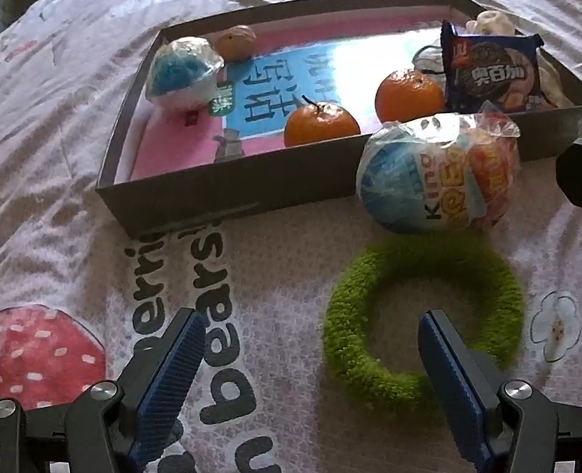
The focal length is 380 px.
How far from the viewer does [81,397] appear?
7.3 cm

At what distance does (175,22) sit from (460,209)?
1.289ft

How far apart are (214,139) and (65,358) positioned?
154 mm

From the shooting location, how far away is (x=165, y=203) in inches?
7.08

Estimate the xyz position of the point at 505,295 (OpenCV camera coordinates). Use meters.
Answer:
(0.080, 0.023, 0.123)

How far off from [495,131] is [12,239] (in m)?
0.287

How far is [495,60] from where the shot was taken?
17.8cm

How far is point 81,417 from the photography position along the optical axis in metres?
0.066

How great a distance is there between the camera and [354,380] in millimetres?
116

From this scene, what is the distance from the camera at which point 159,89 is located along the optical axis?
0.710 ft

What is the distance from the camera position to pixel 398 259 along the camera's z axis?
5.60 inches

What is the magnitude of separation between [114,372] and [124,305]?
0.035 metres

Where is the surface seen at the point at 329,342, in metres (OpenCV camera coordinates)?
(0.013, 0.037, 0.126)

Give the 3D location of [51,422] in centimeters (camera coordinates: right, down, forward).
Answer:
(-5.7, 4.5, 6.8)

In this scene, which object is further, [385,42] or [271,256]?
[385,42]

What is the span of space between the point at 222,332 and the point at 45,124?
0.260 m

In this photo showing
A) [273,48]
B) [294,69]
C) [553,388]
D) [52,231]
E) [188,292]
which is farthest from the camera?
[273,48]

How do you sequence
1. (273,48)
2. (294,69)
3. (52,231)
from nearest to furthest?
(52,231) → (294,69) → (273,48)

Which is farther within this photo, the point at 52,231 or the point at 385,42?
the point at 385,42

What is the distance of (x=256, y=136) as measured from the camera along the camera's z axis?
22.5 centimetres

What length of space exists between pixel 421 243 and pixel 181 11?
42.5 cm

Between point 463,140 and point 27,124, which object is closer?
point 463,140

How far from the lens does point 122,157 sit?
0.205m
